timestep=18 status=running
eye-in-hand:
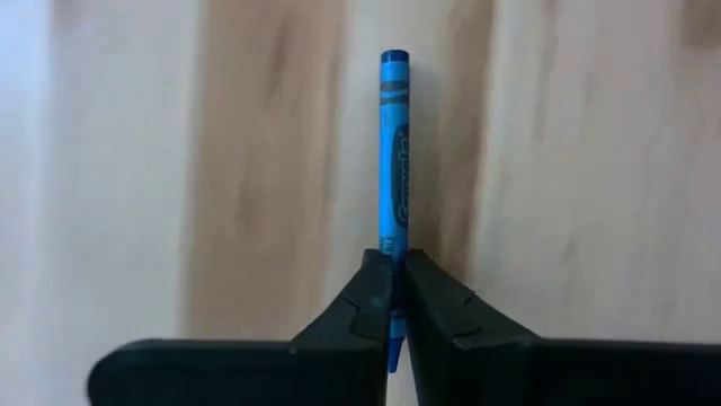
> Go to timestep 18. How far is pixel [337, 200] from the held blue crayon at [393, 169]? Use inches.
0.9
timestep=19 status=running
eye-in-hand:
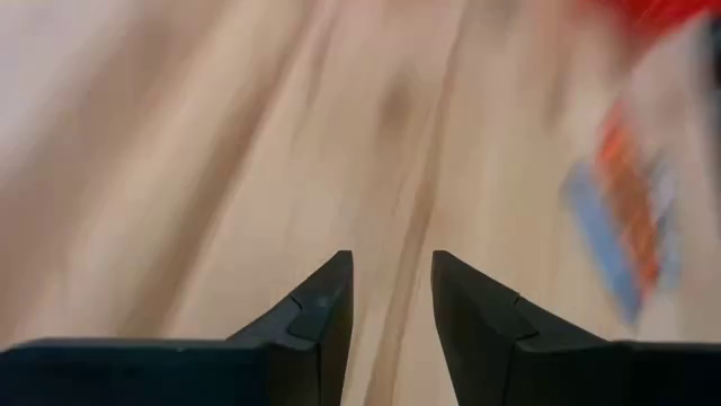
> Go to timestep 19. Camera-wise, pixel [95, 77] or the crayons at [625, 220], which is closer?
pixel [95, 77]
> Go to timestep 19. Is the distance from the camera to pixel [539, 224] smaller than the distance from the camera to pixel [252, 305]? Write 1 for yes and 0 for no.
0
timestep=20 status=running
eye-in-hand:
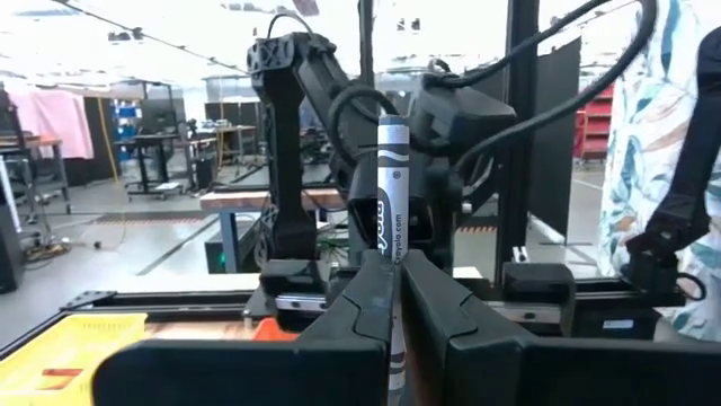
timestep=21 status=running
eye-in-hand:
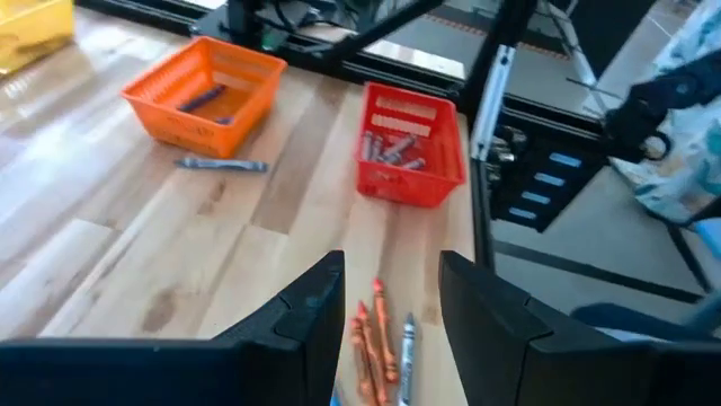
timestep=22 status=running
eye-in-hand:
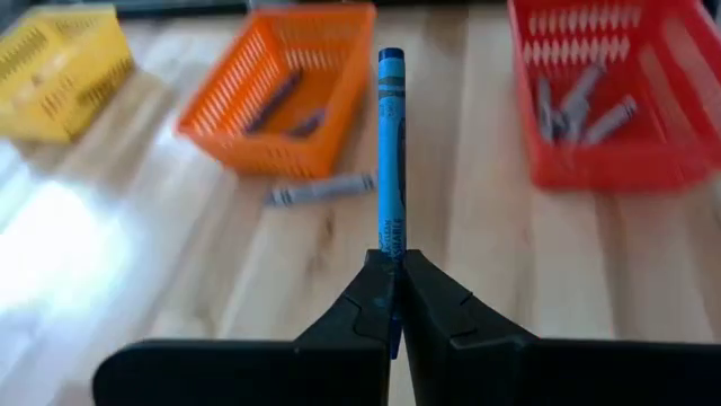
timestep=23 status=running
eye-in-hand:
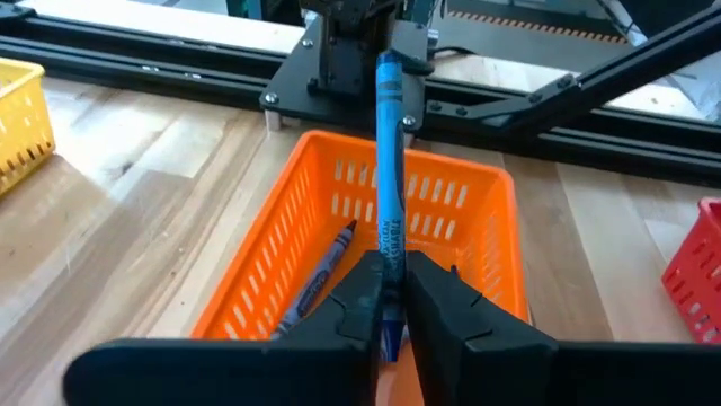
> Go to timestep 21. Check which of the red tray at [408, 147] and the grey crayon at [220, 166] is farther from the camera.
red tray
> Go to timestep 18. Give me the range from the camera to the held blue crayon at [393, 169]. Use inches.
3.8
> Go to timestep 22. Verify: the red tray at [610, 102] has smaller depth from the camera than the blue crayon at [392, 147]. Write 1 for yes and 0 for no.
0
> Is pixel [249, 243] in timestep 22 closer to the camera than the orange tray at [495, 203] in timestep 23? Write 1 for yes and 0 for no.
0
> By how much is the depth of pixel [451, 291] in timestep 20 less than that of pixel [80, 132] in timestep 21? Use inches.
11.7
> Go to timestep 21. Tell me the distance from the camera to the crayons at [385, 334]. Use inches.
11.3
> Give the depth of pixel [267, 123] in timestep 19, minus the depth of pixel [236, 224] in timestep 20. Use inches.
-59.2
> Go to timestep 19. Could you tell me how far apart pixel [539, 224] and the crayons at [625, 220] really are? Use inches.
2.6
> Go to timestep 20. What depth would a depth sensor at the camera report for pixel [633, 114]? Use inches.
83.3
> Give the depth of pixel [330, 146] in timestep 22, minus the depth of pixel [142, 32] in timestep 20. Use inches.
-174.1
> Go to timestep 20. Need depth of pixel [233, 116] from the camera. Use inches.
209.5
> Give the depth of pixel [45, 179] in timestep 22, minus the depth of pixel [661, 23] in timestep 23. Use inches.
-90.3
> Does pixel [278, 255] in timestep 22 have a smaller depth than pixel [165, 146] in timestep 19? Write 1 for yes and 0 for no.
0
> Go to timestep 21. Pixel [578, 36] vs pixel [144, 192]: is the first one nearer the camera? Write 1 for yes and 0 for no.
0
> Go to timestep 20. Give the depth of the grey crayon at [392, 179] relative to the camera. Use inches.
4.2
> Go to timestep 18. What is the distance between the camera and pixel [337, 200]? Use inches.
4.4
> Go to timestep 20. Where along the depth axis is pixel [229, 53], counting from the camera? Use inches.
201.4
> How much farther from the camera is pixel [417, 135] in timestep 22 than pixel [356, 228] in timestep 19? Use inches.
4.1
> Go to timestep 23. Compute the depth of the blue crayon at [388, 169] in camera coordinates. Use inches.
4.0
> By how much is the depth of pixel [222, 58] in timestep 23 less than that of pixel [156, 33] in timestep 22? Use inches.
4.4
